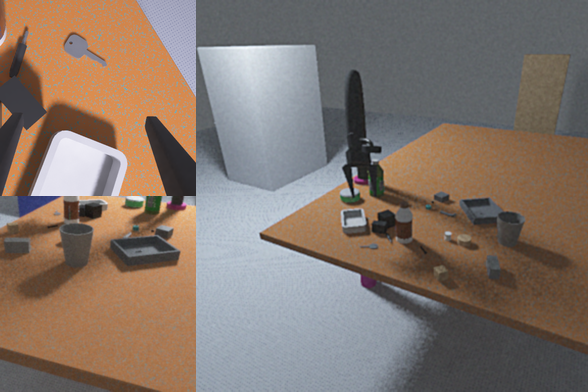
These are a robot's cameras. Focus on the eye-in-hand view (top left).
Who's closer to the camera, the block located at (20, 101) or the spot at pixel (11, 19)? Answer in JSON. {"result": "block located at (20, 101)"}
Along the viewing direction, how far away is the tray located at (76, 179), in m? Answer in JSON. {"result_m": 0.271}
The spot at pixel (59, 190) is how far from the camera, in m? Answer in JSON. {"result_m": 0.264}
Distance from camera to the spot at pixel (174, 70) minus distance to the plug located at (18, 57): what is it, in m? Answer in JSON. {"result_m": 0.068}
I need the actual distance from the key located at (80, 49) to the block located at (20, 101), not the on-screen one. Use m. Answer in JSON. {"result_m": 0.102}
